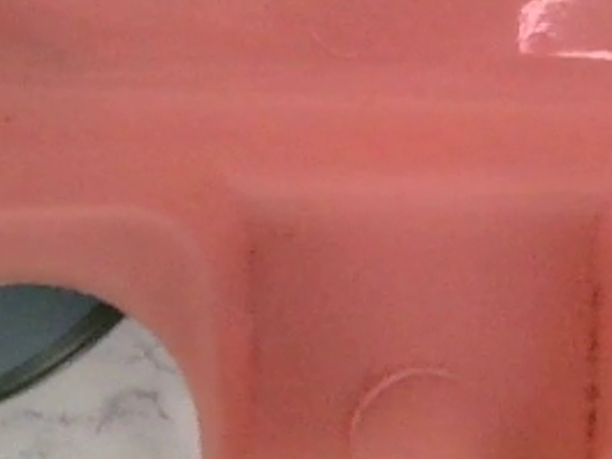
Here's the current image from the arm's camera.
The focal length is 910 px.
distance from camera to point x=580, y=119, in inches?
Point x=580, y=119 sits about 2.6 inches away.

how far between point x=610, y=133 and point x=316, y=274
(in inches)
Around 1.0 inches, point to point.

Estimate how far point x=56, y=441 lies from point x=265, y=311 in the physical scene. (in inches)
Just about 11.1 inches.

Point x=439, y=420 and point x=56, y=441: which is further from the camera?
I'd go with point x=56, y=441.

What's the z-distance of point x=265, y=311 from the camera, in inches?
That's 2.0 inches.

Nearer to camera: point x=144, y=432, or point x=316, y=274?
Point x=316, y=274 is nearer the lens.

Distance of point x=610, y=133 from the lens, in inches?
Around 2.5 inches.

